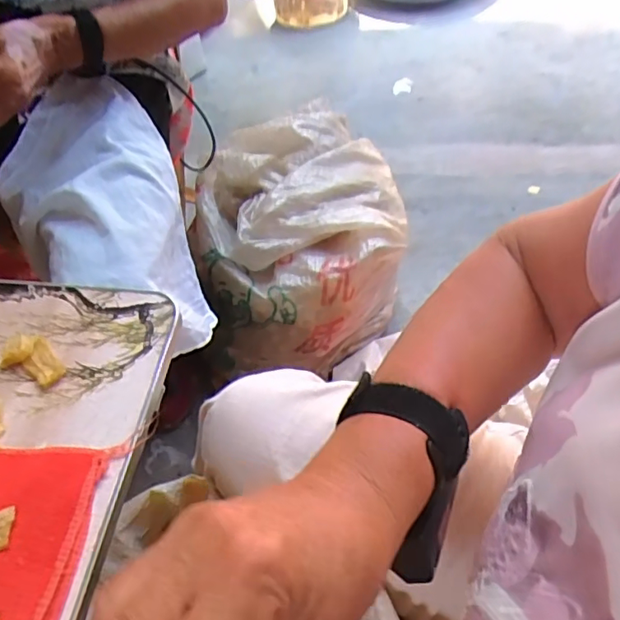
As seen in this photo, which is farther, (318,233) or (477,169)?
(477,169)

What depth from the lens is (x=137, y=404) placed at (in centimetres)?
39.0

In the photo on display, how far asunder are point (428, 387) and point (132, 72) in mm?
600

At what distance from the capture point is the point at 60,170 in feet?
2.016

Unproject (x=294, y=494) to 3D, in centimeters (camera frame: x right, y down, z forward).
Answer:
(-0.6, 7.5, 21.9)

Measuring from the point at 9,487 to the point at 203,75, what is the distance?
1.667m

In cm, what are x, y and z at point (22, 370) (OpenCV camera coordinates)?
(-22.1, 4.6, 41.2)

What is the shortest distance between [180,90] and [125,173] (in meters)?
0.201

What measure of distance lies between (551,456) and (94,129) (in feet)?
1.897

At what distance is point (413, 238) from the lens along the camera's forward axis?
46.13 inches

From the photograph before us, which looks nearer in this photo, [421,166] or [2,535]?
[2,535]

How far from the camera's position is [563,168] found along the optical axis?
1.410m

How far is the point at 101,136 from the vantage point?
1.990 feet

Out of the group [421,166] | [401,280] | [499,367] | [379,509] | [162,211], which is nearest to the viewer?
[379,509]

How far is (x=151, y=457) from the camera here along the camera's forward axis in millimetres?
880

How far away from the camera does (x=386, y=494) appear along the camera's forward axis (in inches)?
9.04

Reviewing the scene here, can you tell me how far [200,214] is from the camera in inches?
31.15

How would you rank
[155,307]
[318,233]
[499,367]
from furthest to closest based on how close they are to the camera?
[318,233] → [155,307] → [499,367]

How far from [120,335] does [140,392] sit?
5.9 cm

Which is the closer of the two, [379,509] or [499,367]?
[379,509]

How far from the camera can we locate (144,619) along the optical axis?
166 millimetres

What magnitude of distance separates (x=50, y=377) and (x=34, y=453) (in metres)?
0.059

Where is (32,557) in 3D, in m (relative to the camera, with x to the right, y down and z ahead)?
(-0.168, 0.149, 0.325)
